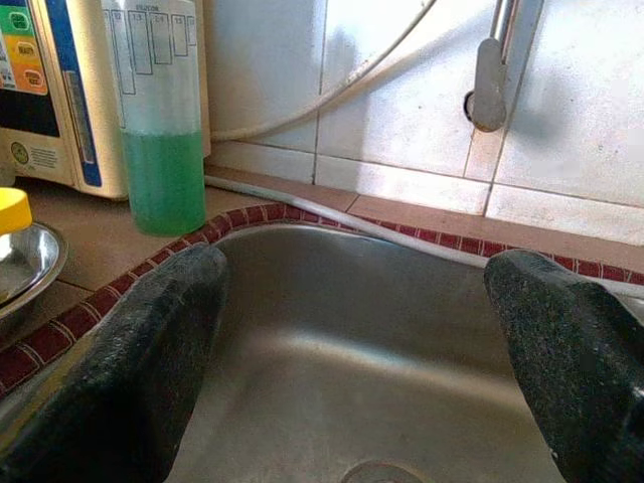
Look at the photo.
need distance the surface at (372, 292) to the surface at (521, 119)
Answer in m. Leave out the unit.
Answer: 0.215
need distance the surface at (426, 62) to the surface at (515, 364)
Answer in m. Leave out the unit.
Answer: 0.358
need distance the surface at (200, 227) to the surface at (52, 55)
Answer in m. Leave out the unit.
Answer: 0.163
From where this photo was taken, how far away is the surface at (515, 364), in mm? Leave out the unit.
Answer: 87
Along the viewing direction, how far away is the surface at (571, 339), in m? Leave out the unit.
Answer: 0.069
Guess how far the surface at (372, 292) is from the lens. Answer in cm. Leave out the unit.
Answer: 39.3
